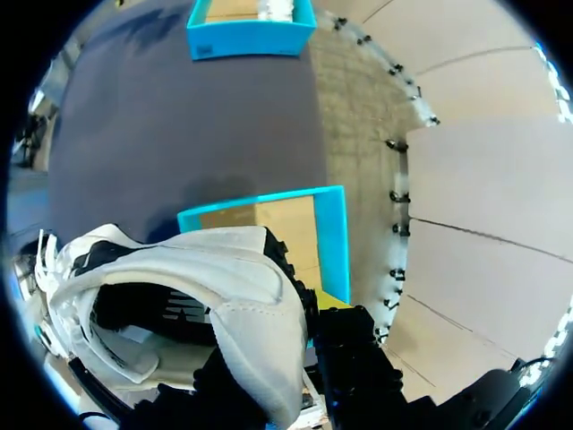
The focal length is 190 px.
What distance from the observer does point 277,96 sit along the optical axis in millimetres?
408

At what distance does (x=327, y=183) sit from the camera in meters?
0.491

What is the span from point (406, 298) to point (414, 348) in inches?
24.75

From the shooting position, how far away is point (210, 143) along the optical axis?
378 millimetres

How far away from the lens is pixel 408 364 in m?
1.469

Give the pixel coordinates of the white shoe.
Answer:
(243, 287)

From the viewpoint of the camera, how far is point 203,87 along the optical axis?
339 millimetres

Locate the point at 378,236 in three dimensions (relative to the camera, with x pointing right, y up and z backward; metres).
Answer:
(0.719, -0.142, -1.606)

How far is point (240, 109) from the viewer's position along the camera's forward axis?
0.386 metres

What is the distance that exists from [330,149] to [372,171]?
1.435 feet

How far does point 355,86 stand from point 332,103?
0.358 meters

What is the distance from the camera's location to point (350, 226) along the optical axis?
148.0 centimetres

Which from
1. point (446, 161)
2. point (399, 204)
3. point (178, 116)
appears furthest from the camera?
point (399, 204)

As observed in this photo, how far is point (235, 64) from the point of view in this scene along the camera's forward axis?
1.153ft

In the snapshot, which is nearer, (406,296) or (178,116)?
(178,116)

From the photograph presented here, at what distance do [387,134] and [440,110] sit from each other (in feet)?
3.157

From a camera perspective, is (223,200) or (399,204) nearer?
(223,200)

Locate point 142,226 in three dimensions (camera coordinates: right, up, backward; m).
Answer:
(-0.385, -0.014, -0.346)

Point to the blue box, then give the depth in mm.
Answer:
(333, 235), 409 mm
